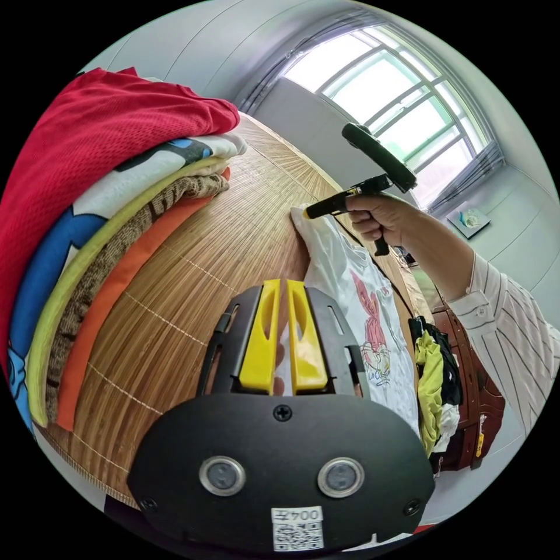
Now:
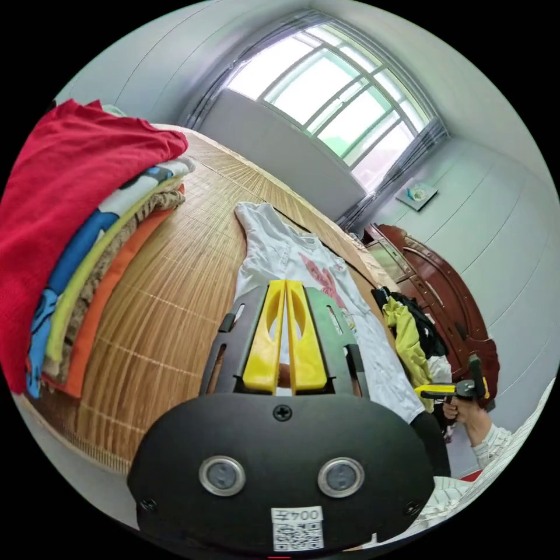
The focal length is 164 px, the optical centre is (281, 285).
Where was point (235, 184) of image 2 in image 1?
[289, 177]
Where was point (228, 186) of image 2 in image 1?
[281, 177]
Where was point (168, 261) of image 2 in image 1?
[195, 269]
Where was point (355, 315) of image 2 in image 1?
[392, 352]
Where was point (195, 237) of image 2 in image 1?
[235, 238]
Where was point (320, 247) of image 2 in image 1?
[370, 265]
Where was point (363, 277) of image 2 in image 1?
[403, 303]
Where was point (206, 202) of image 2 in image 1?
[254, 192]
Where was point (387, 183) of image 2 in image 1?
[441, 202]
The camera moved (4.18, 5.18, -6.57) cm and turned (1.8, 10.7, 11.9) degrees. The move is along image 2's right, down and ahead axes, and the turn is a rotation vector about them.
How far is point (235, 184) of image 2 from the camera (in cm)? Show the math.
In image 1: (289, 177)
Lens distortion: too large to triangulate
Depth: about 66.3 cm
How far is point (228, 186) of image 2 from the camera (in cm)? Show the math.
In image 1: (281, 177)
Lens distortion: too large to triangulate
Depth: about 60.2 cm
